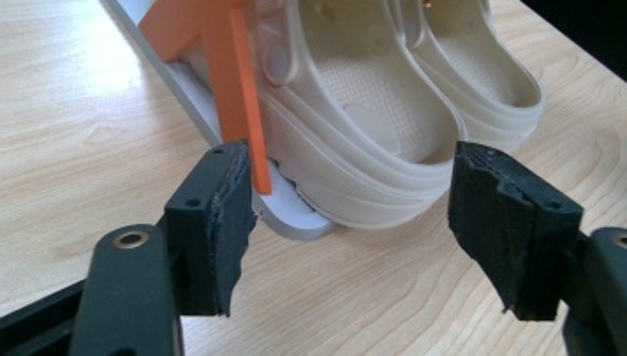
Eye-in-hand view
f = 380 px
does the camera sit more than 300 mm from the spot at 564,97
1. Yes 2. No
1.

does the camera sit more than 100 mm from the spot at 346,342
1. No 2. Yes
2.

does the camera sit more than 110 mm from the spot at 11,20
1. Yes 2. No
1.

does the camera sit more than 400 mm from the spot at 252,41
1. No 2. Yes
1.

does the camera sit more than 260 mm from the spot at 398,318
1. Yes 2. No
2.

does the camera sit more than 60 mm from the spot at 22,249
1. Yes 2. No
1.

